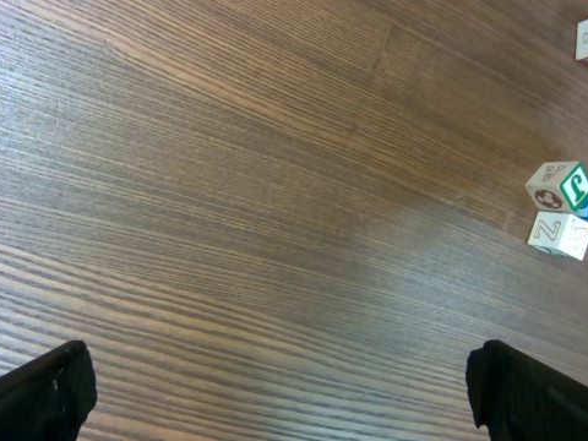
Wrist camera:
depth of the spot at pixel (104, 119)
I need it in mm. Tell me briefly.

228 mm from the camera.

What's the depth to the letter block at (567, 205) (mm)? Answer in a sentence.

The camera is 312 mm from the letter block at (567, 205).

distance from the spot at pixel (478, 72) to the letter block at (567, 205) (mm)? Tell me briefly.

Just about 125 mm.

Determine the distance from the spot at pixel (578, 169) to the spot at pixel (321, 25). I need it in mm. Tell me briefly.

Around 226 mm.

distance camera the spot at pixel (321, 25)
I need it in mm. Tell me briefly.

Maybe 265 mm.

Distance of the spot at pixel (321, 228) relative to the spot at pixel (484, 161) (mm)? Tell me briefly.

Around 147 mm.

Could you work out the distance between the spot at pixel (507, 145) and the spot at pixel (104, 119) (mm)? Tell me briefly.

About 298 mm apart.

